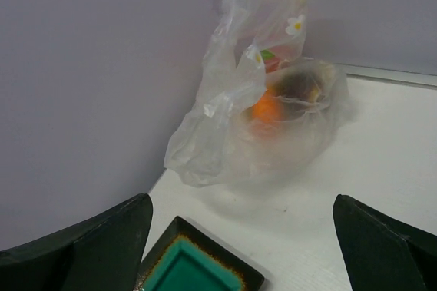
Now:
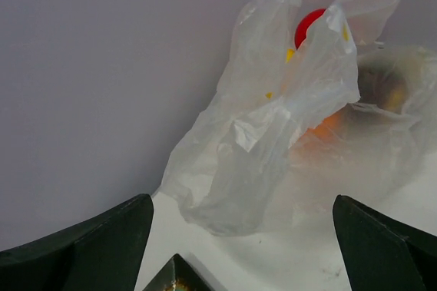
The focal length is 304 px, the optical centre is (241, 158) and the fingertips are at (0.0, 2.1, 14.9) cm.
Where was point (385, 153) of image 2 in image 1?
[307, 128]
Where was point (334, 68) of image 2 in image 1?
[250, 76]
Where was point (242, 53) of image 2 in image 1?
[206, 73]
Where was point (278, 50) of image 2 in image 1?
[226, 69]
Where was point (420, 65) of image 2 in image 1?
[322, 72]
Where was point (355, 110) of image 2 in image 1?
[283, 102]
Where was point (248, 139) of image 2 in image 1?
[210, 111]
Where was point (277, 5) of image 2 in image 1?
[221, 47]
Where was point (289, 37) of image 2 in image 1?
[232, 62]
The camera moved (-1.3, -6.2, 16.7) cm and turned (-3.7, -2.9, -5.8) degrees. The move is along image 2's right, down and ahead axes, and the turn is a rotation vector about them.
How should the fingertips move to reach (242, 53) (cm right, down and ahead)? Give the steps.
Same point in image 1: (206, 73)
Lens distortion: small
Corrected for the turn = (206, 73) rotated by (3.7, 2.9, 5.8) degrees = (231, 49)
Disparity in x = 231 − 242 = -11 px
Pixels from centre = 231 − 241 = -10 px
Depth = (focal length × move right − pixels from centre × move ahead) ÷ disparity = (304 × (-1.3) − (-10) × 16.7) ÷ (-11) = (-395.2 − (-167)) ÷ (-11) = -228.2 ÷ (-11) = 20.7 cm
Right of the camera = (x − centre x) × depth ÷ focal length = (242 − 241) × 20.7 ÷ 304 = 0.1 cm
Down from the camera = (y − centre y) × depth ÷ focal length = (53 − 158) × 20.7 ÷ 304 = -7.1 cm
From the fingertips = (right, down, depth) − fingertips = (0.1, -7.1, 20.7) − (0.0, 2.1, 14.9) = (0.1, -9.2, 5.8) cm
If I closed now, would that point be between the fingertips? no
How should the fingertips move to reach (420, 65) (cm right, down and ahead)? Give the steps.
Same point in image 1: (322, 72)
Lens distortion: small
Corrected for the turn = (322, 72) rotated by (3.7, 2.9, 5.8) degrees = (350, 59)
Disparity in x = 350 − 420 = -70 px
Pixels from centre = 350 − 241 = 109 px
Depth = (focal length × move right − pixels from centre × move ahead) ÷ disparity = (304 × (-1.3) − 109 × 16.7) ÷ (-70) = (-395.2 − 1820.3) ÷ (-70) = -2215.5 ÷ (-70) = 31.6 cm
Right of the camera ≈ 18.8 cm
Down from the camera ≈ -9.8 cm
From the fingertips = (right, down, depth) − fingertips = (18.8, -9.8, 31.6) − (0.0, 2.1, 14.9) = (18.8, -11.9, 16.7) cm
If I closed now, would that point be between the fingertips? no
